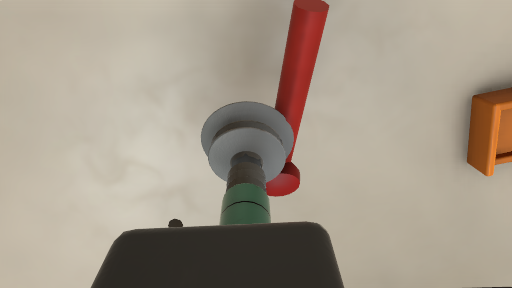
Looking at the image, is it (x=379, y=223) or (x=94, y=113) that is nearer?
(x=94, y=113)

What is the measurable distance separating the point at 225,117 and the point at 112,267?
121 mm

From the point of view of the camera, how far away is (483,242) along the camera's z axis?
31.8 cm

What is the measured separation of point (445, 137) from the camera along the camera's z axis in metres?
0.27

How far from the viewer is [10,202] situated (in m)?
0.26

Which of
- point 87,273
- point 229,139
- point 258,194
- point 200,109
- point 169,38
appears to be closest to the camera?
point 258,194

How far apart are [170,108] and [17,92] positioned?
3.69 inches

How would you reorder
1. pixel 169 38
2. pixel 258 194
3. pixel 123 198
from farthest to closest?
1. pixel 123 198
2. pixel 169 38
3. pixel 258 194

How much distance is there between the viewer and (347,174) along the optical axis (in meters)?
0.28

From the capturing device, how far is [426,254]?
316 millimetres

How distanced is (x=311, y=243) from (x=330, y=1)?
20.6 cm

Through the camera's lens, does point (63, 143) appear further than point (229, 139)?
Yes

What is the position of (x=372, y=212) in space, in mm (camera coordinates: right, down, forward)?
(94, 55, 292)

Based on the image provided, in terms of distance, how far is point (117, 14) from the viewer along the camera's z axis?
0.21 meters

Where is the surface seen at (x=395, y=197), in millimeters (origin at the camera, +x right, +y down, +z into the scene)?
(111, 43, 288)

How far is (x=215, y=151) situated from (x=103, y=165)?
0.13 meters

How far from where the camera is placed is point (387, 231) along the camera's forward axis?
30.1cm

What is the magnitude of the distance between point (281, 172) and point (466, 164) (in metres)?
0.18

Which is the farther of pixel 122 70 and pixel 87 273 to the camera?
pixel 87 273

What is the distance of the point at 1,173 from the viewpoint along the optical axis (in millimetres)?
246

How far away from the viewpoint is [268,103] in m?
0.24

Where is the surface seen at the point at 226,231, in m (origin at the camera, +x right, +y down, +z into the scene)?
(-0.004, 0.012, 0.051)

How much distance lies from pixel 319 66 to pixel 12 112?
20.0cm
